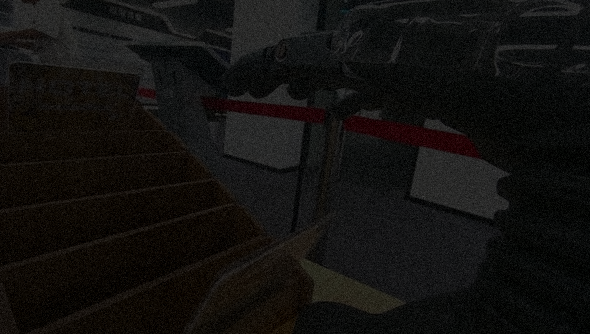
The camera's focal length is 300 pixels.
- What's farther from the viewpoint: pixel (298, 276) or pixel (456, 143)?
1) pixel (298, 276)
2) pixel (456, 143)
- 2
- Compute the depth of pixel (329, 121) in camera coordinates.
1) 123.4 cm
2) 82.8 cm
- 2
